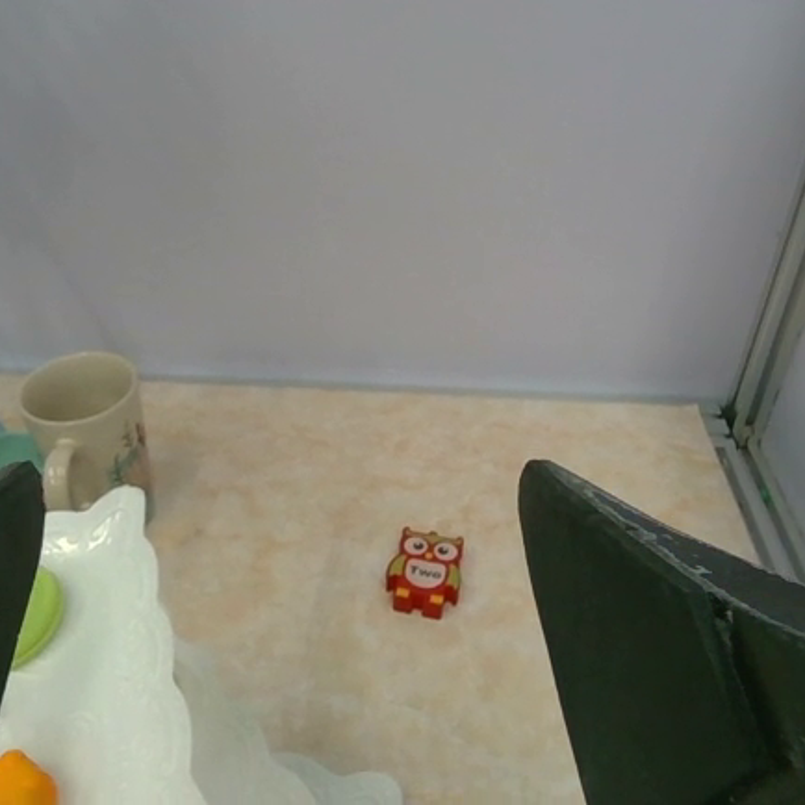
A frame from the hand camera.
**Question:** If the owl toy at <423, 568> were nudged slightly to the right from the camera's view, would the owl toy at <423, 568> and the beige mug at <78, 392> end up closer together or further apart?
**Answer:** further apart

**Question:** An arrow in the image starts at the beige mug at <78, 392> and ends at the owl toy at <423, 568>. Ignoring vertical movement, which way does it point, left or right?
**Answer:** right

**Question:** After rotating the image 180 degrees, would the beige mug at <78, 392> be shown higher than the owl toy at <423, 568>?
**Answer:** no

